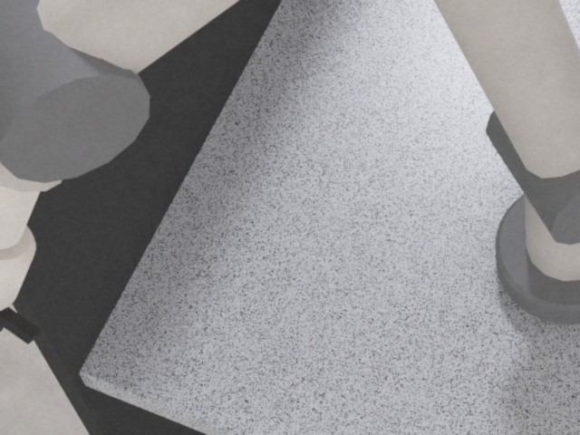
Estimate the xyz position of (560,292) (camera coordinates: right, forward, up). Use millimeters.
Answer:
(233, 1563, -64)

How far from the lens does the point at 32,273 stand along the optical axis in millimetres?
1463

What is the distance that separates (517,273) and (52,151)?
587 mm

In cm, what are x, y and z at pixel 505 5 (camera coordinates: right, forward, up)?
(13.7, 115.7, 13.5)

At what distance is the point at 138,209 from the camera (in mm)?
1624

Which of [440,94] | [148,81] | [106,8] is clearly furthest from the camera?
[440,94]

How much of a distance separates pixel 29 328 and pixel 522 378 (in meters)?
0.525

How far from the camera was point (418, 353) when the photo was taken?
5.216ft

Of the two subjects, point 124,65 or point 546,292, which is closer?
point 124,65

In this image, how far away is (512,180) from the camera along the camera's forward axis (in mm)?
1660

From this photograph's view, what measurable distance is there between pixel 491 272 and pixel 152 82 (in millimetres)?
345

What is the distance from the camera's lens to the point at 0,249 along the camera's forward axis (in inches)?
46.44

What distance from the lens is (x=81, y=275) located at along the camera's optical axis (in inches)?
61.23

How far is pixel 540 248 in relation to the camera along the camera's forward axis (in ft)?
5.048

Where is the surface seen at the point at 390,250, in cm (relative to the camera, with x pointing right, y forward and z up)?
(9.0, 164.1, -3.0)

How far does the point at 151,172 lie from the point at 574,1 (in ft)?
1.465

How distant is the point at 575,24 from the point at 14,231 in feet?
2.437

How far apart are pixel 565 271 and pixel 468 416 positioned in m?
0.150

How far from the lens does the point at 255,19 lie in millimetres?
1737

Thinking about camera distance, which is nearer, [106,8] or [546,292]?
[106,8]

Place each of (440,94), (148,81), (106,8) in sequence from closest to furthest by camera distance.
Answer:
(106,8)
(148,81)
(440,94)

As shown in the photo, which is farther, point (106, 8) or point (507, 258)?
point (507, 258)

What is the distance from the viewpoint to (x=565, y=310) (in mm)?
1558
